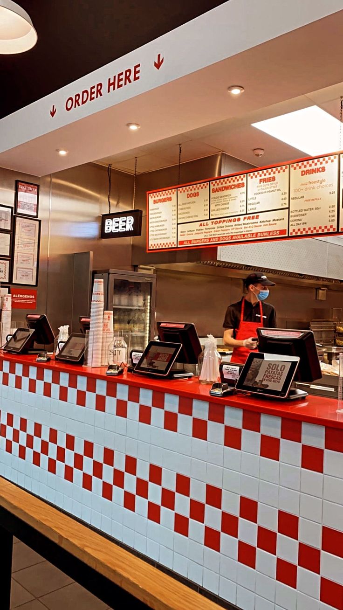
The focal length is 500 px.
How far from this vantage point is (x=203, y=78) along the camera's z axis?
108 inches

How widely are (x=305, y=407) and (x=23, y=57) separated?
3.09 metres

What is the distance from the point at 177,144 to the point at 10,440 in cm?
320

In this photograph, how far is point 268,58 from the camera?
2502mm

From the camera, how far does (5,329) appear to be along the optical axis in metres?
3.79

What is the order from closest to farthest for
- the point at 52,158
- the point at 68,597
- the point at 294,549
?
the point at 294,549, the point at 68,597, the point at 52,158

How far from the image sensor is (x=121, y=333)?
9.14 feet

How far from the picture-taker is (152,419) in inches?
86.1

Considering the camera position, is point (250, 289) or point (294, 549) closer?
point (294, 549)

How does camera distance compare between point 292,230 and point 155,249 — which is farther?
point 155,249

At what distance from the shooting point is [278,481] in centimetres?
170

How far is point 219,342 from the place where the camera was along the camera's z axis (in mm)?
6191

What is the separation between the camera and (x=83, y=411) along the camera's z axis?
255 cm

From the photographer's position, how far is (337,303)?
827 centimetres

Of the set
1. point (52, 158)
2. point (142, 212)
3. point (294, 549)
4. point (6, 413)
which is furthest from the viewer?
point (142, 212)

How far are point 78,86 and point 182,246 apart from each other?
161cm

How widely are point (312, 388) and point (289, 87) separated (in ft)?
6.58

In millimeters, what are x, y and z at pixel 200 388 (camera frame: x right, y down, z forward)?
(124, 357, 2113)

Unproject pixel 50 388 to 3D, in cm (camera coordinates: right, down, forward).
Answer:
(-68, 47, 279)

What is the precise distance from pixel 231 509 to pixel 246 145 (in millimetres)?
3658

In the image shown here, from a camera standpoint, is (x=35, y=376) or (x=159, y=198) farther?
(x=159, y=198)

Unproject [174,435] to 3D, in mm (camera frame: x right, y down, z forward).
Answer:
(11, 548, 2084)

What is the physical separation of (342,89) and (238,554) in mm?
3099
